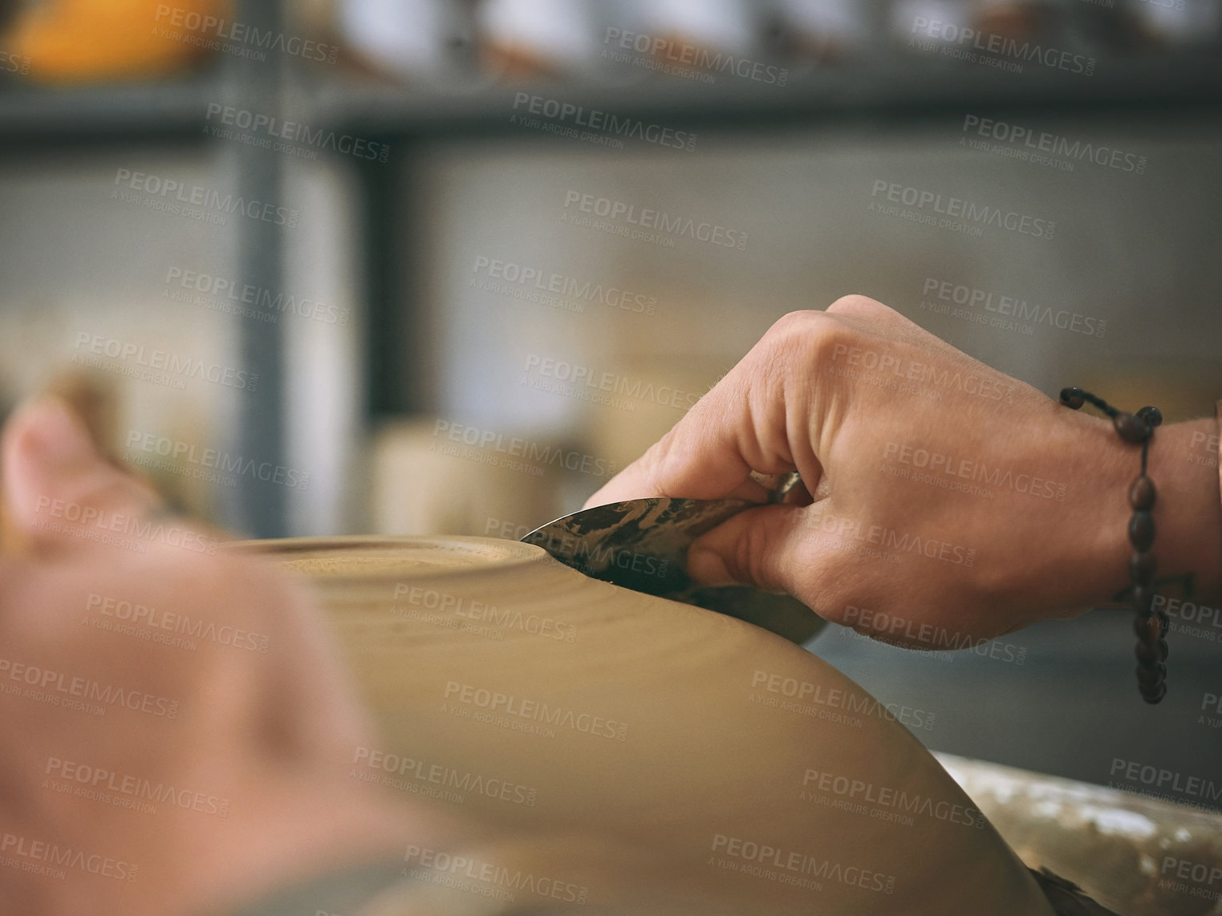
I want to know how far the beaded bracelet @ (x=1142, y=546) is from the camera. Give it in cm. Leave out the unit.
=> 43.6
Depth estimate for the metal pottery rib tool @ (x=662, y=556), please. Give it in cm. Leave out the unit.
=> 44.2
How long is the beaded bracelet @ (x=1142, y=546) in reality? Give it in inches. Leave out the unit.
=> 3.3
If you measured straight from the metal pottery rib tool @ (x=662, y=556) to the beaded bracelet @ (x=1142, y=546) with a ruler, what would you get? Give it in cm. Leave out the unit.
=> 13.4
